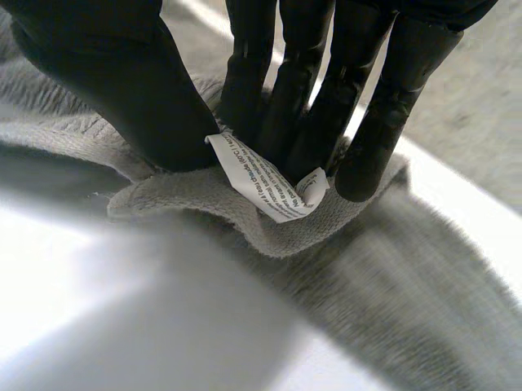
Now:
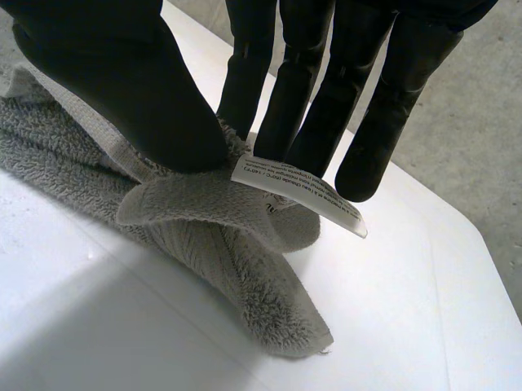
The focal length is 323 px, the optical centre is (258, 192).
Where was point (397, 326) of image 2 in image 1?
out of view
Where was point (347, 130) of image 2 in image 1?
[505, 206]
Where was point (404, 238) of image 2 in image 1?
out of view
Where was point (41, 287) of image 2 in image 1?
out of view
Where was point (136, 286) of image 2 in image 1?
out of view
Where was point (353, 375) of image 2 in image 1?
out of view
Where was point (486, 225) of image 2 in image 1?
out of view
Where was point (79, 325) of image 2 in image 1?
out of view
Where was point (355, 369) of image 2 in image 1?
out of view
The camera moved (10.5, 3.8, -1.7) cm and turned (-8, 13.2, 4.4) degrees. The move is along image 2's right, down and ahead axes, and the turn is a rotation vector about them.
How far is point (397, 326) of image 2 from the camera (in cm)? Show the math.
In image 1: out of view, so can't triangulate
Depth by eye: about 22.7 cm
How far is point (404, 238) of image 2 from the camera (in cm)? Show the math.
In image 1: out of view, so can't triangulate
Depth by eye: about 35.0 cm
